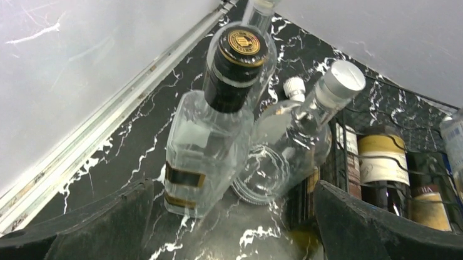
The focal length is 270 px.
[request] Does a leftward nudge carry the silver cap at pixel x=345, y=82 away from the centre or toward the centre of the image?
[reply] toward the centre
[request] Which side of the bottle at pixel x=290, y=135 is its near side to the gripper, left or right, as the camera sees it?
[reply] left
